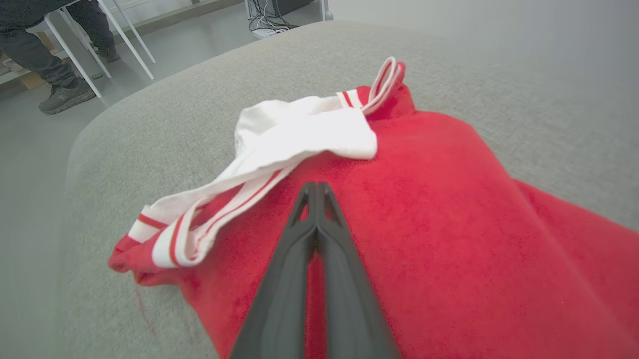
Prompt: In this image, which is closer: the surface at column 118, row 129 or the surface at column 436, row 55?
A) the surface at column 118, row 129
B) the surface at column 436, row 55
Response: A

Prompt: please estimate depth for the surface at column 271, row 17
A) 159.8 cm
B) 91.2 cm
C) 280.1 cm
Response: A

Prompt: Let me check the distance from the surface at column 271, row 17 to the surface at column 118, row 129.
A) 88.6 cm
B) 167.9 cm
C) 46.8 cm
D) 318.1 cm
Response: B

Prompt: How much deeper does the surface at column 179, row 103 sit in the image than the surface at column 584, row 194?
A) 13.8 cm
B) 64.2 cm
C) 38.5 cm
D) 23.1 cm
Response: A

